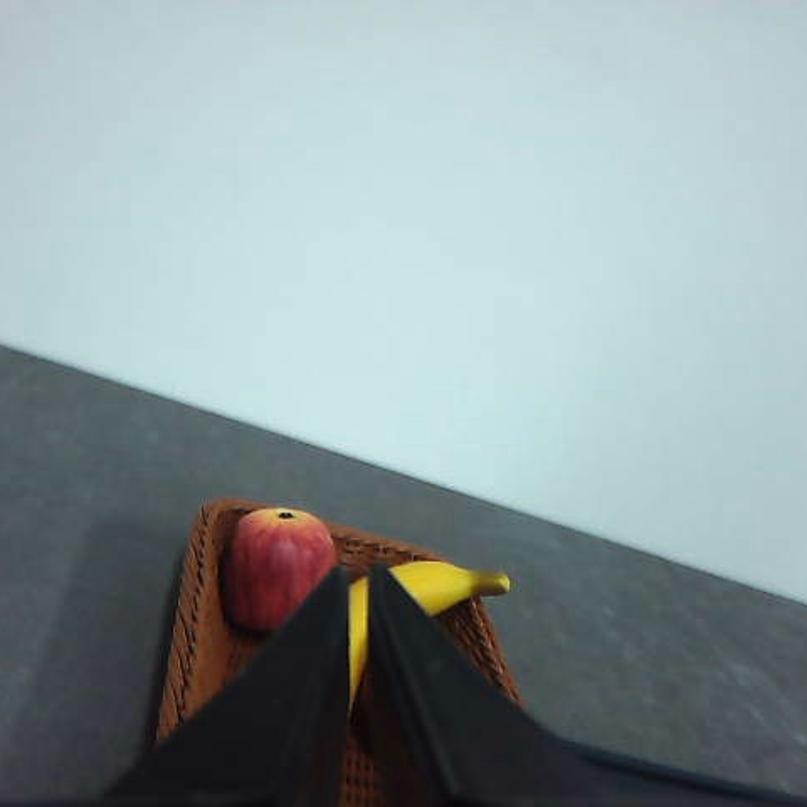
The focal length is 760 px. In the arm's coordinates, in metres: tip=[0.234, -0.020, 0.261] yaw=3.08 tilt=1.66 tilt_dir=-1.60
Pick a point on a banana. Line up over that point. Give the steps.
Banana: at (437, 584)
Where the gripper would land: below the picture
Gap right in the picture: about 0.108 m
Gap up in the picture: about 0.332 m
Picture right, in the arm's axes = (cos(yaw), sin(yaw)) = (cos(3.08), sin(3.08)) = (-0.998, 0.062)
Picture up, in the arm's axes = (-sin(yaw), cos(yaw)) = (-0.062, -0.998)
Move = gap right * picture right + gap up * picture up = 0.108 * (-0.998, 0.062) + 0.332 * (-0.062, -0.998) = (-0.128, -0.325) m
New position = tip + move = (0.234, -0.020) + (-0.128, -0.325) = (0.106, -0.345) m
Length of the move = sqrt((-0.128)^2 + (-0.325)^2) = 0.349 m
Lined up before moving (within 0.02 m)? 0.349 >= 0.02, so no
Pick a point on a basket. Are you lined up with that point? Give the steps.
Basket: at (209, 651)
Where the gripper would land: below the picture
Gap right in the picture: about -0.016 m
Gap up in the picture: about 0.244 m
Picture right, in the arm's axes = (cos(yaw), sin(yaw)) = (cos(3.08), sin(3.08)) = (-0.998, 0.062)
Picture up, in the arm's axes = (-sin(yaw), cos(yaw)) = (-0.062, -0.998)
Move = gap right * picture right + gap up * picture up = -0.016 * (-0.998, 0.062) + 0.244 * (-0.062, -0.998) = (0.001, -0.245) m
New position = tip + move = (0.234, -0.020) + (0.001, -0.245) = (0.235, -0.265) m
Length of the move = sqrt(0.001^2 + (-0.245)^2) = 0.245 m
Lined up (within 0.02 m)? 0.245 >= 0.02, so no
